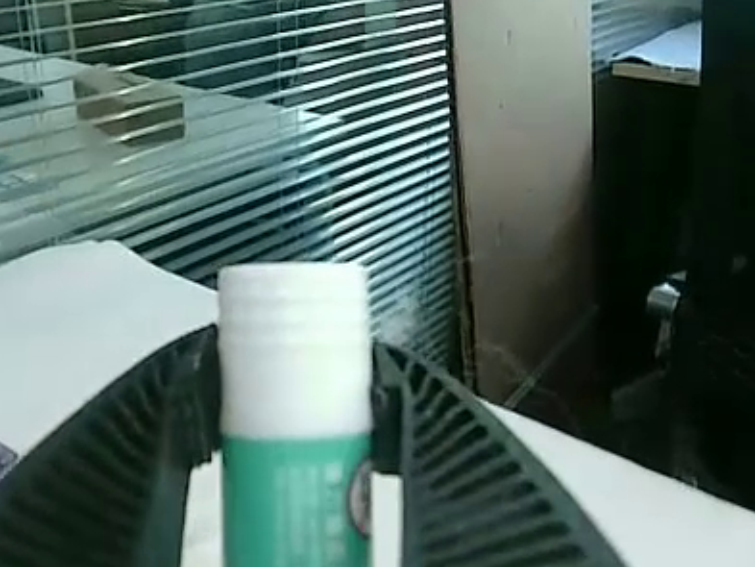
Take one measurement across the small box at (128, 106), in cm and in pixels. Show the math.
Real size ≈ 6.8 cm
Opposite edges: (119, 141), (137, 76)
Size in pixels = sqrt((137 - 119)^2 + (141 - 76)^2) = 67 px
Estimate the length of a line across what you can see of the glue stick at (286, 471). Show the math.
Real size ≈ 2.1 cm
Opposite edges: (224, 472), (370, 471)
Size in pixels = sqrt((370 - 224)^2 + (472 - 471)^2) = 146 px
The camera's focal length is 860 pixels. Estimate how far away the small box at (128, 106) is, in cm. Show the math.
Depth = focal length * real size / size in pixels = 860 * 6.8 / 67 = 87.3 cm
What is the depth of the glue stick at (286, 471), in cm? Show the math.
Depth = focal length * real size / size in pixels = 860 * 2.1 / 146 = 12.4 cm
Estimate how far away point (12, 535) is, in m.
0.09
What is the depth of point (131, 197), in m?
0.91
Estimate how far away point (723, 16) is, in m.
0.72
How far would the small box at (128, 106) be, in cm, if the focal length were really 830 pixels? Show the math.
Depth = focal length * real size / size in pixels = 830 * 6.8 / 67 = 84.2 cm
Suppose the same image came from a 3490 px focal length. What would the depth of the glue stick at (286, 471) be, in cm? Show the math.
Depth = focal length * real size / size in pixels = 3490 * 2.1 / 146 = 50.2 cm
